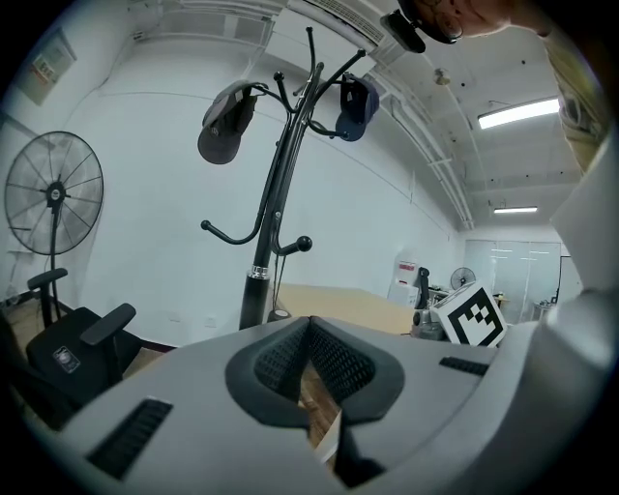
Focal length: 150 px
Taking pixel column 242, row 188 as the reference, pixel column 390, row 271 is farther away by 0.796 metres.
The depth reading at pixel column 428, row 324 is 0.129 metres.
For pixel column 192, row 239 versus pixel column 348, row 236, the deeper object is pixel column 348, row 236.
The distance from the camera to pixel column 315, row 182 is 1.285 metres.
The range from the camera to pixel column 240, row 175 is 1.003 metres.
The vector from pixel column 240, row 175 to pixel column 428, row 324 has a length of 1.266 metres.
